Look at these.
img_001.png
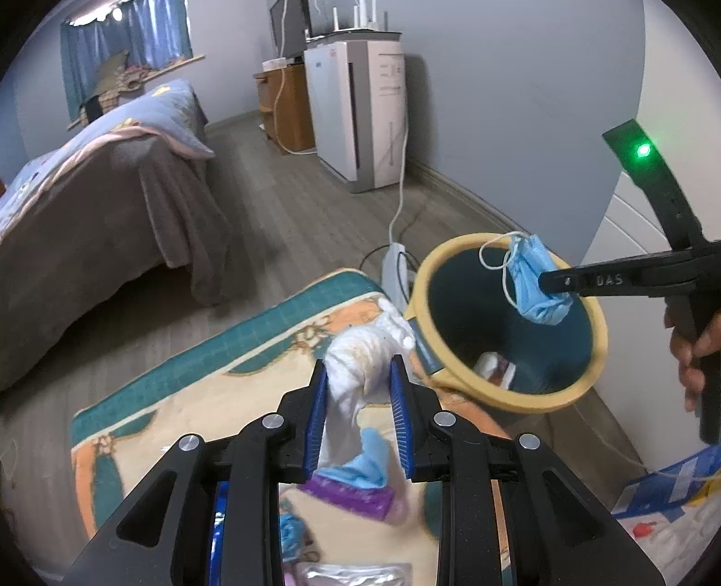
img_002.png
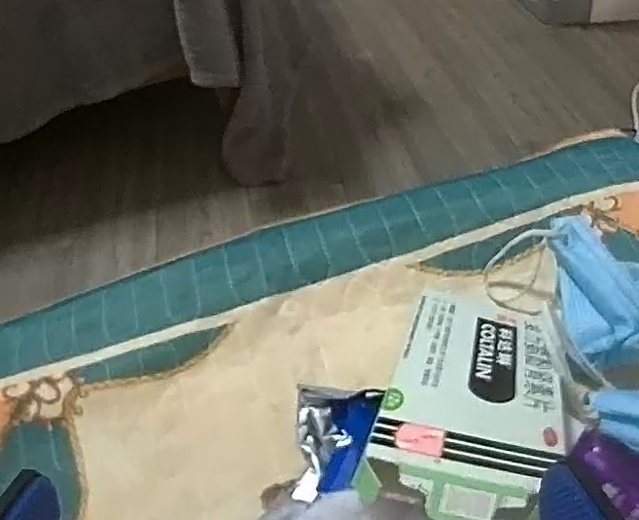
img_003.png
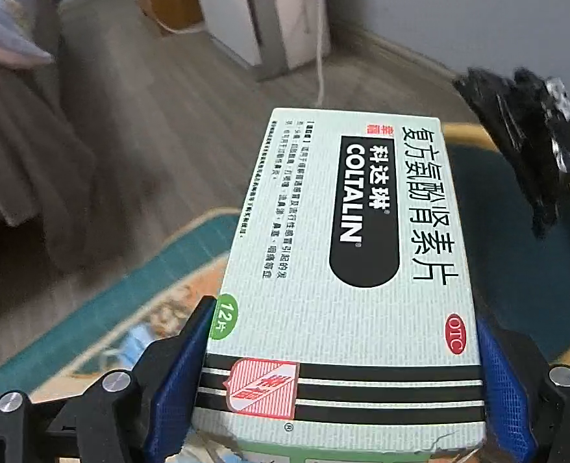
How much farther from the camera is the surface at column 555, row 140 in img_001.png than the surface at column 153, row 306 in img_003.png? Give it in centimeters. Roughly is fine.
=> 16 cm.
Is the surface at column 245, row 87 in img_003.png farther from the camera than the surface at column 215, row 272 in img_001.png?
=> Yes.
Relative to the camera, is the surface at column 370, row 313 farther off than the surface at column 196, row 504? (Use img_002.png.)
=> Yes.
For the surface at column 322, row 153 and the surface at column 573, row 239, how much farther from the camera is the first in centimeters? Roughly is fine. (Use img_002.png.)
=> 49 cm.
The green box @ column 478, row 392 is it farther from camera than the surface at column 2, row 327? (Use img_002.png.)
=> No.
